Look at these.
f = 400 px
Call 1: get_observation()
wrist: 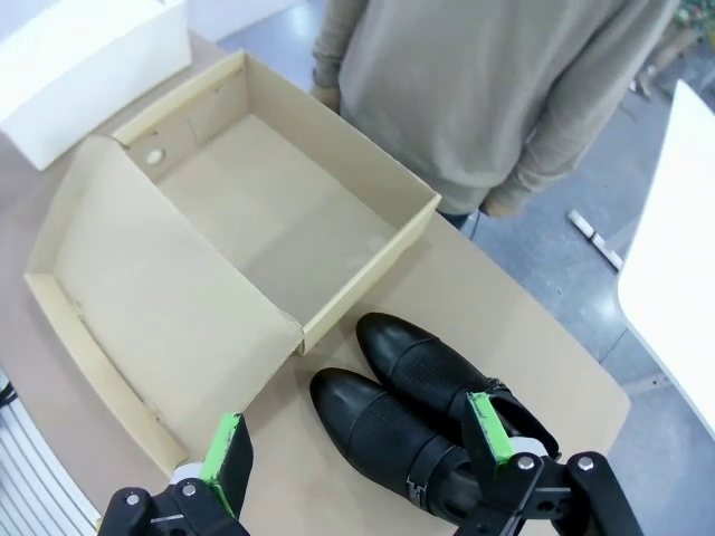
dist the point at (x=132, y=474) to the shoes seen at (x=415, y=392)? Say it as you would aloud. fourteen inches
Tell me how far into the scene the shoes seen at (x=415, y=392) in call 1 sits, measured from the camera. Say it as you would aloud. sixteen inches
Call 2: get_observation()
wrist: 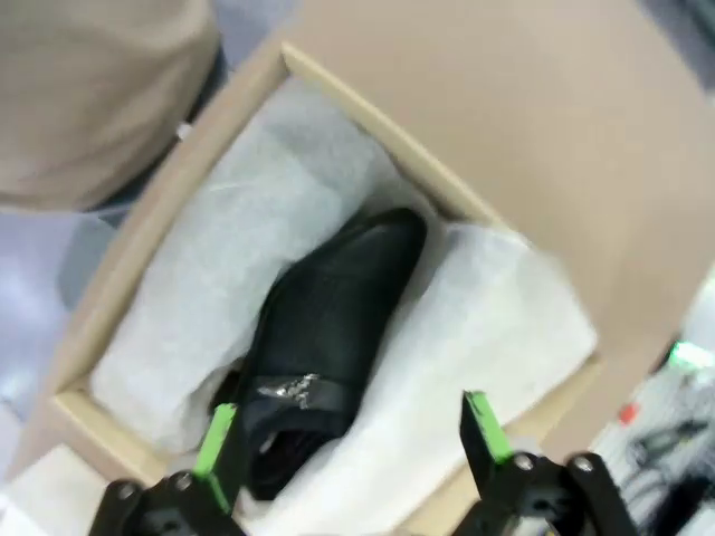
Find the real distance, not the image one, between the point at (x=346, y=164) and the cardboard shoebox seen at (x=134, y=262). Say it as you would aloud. seven inches
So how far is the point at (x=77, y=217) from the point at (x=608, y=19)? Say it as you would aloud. sixty-three inches
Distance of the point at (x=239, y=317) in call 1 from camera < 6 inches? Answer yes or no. no
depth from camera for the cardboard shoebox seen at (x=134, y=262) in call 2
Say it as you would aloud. ten inches
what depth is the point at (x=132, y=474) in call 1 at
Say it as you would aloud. fifteen inches
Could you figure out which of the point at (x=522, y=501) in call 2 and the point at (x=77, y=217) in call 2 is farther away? the point at (x=77, y=217) in call 2
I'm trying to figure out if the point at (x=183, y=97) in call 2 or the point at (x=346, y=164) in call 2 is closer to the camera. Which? the point at (x=346, y=164) in call 2
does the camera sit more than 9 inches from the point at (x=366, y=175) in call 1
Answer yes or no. yes
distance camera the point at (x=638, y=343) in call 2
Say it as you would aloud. seventeen inches
